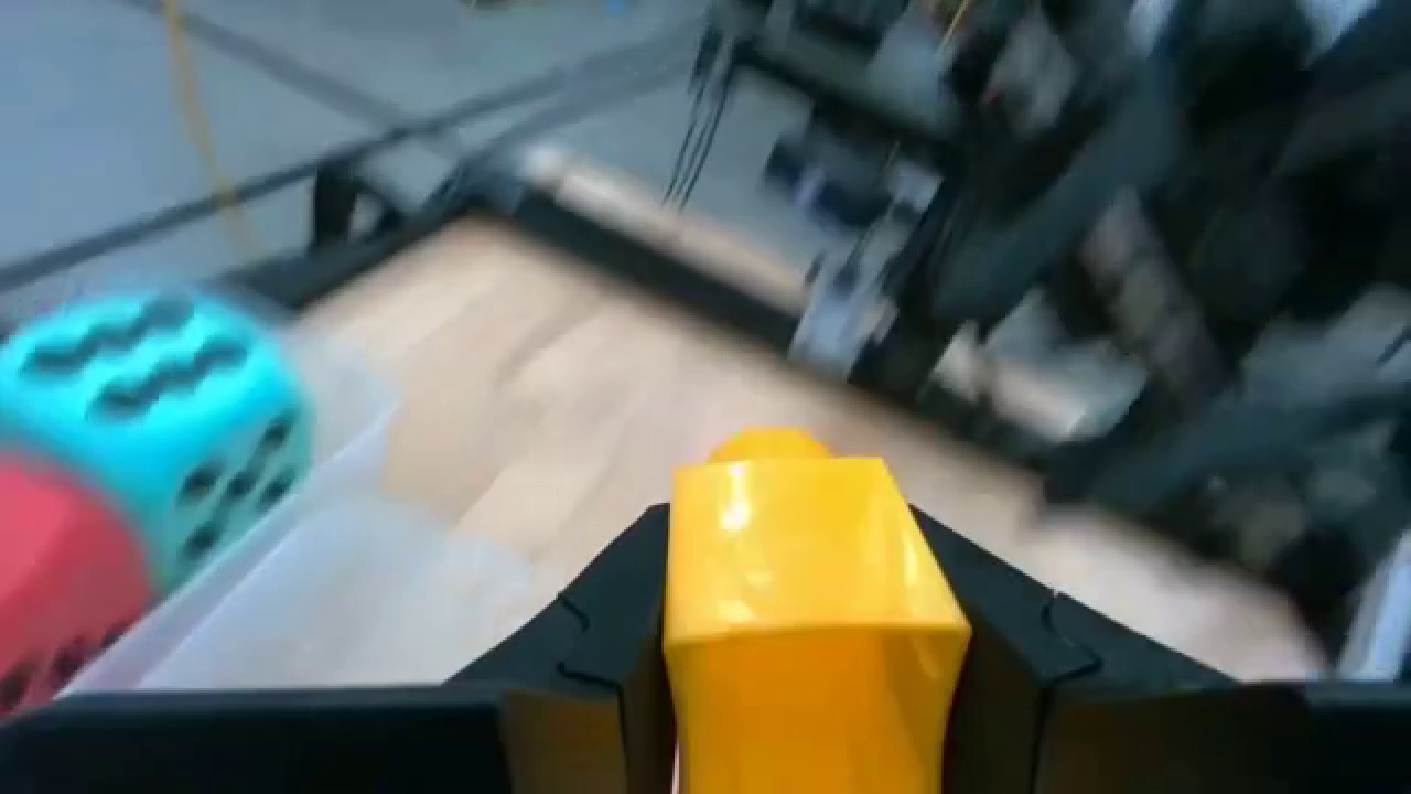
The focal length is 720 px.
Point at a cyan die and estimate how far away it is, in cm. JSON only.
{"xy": [148, 384], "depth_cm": 24.6}
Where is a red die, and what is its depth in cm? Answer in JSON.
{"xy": [76, 583], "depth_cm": 20.7}
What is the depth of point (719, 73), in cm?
92.5
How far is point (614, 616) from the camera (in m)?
0.071
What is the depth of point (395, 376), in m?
0.412
